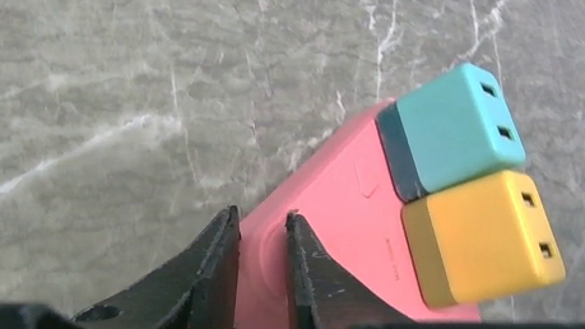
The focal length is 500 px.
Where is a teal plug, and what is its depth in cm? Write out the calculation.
Position in the image: (447, 134)
Edges: (384, 149), (507, 109)
Size in pixels = sqrt((507 - 384)^2 + (149 - 109)^2) = 129 px
Physical size ≈ 4.8 cm
Distance = focal length * physical size / size in pixels = 500 * 4.8 / 129 = 18.6 cm
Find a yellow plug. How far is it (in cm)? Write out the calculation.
Position in the image: (482, 244)
Edges: (414, 259), (547, 221)
Size in pixels = sqrt((547 - 414)^2 + (259 - 221)^2) = 138 px
Physical size ≈ 4.8 cm
Distance = focal length * physical size / size in pixels = 500 * 4.8 / 138 = 17.4 cm
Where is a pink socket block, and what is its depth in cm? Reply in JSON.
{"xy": [343, 191], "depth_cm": 17.7}
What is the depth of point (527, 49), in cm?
38.9
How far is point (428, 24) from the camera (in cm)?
32.9
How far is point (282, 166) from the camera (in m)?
0.223
